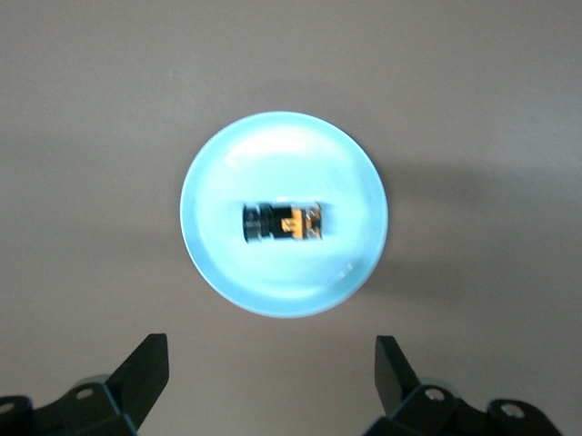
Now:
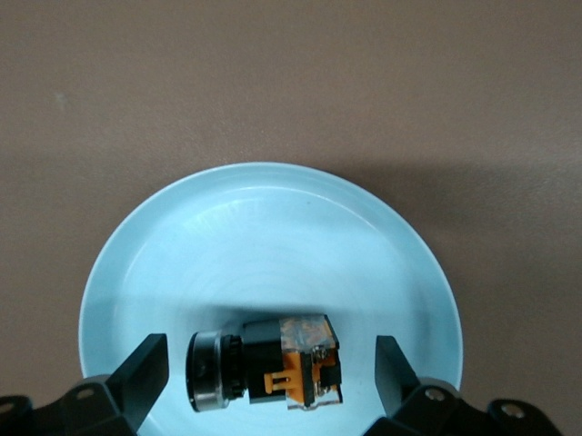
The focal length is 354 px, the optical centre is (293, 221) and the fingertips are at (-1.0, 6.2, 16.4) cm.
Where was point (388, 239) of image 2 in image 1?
[353, 161]
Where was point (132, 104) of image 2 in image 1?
[211, 77]
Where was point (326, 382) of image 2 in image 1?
[313, 227]
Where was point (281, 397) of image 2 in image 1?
[290, 236]
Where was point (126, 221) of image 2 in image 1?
[209, 143]
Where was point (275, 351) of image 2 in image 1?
[288, 211]
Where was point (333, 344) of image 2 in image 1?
[318, 209]
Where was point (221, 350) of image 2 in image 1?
[260, 210]
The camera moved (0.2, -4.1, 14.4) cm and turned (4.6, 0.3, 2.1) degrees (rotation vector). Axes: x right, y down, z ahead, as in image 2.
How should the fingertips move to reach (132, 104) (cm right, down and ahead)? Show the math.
In image 1: (211, 77)
Lens distortion: small
Corrected for the turn = (211, 77) rotated by (-4.6, -0.3, -2.1) degrees = (207, 112)
Parallax in x = 207 - 132 = 75 px
Pixels from centre = 207 - 293 = -86 px
Depth = (focal length * move right - pixels from centre * move ahead) / parallax = (354 * 0.2 - (-86) * 14.4) / 75 = (70.8 - (-1238.4)) / 75 = 1309.2 / 75 = 17.5 cm
Right of the camera ≈ -8.1 cm
Down from the camera ≈ -5.9 cm
Offset = (right, down, depth) - fingertips = (-8.1, -5.9, 17.5) - (-1.0, 6.2, 16.4) = (-7.1, -12.1, 1.1) cm
Between the fingers? no
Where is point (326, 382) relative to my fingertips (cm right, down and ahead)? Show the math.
In image 1: (313, 227)
Lens distortion: small
Corrected for the turn = (313, 227) rotated by (-4.6, -0.3, -2.1) degrees = (312, 255)
Parallax in y = 255 - 382 = -127 px
Pixels from centre = 255 - 221 = 34 px
Depth = (focal length * move down - pixels from centre * move ahead) / parallax = (354 * (-4.1) - 34 * 14.4) / (-127) = (-1451.4 - 489.6) / (-127) = -1941 / (-127) = 15.3 cm
Right of the camera = (x - centre x) * depth / focal length = (326 - 293) * 15.3 / 354 = 1.4 cm
Down from the camera = (y - centre y) * depth / focal length = (382 - 221) * 15.3 / 354 = 7.0 cm
Offset = (right, down, depth) - fingertips = (1.4, 7.0, 15.3) - (-1.0, 6.2, 16.4) = (2.4, 0.8, -1.1) cm
Between the fingers? maybe
